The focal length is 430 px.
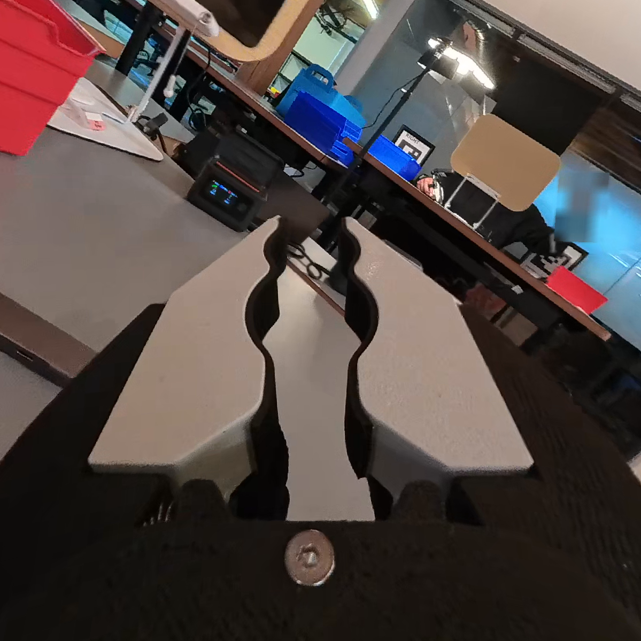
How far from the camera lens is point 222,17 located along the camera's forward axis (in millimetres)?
425

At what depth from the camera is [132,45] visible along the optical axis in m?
0.738

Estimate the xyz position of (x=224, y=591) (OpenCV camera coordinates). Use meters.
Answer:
(-0.011, 0.029, 0.052)

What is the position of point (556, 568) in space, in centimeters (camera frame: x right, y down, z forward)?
(2.7, 2.7, 5.5)

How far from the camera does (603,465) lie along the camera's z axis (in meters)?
0.068

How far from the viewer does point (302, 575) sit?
0.188ft

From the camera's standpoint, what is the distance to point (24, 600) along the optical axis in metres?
0.051

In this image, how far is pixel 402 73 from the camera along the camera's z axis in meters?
3.602

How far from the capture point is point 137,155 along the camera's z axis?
18.20 inches

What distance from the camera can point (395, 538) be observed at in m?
0.057

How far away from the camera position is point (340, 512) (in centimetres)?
24.6

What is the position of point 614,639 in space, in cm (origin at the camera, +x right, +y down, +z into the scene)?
(3.0, 3.1, 5.0)
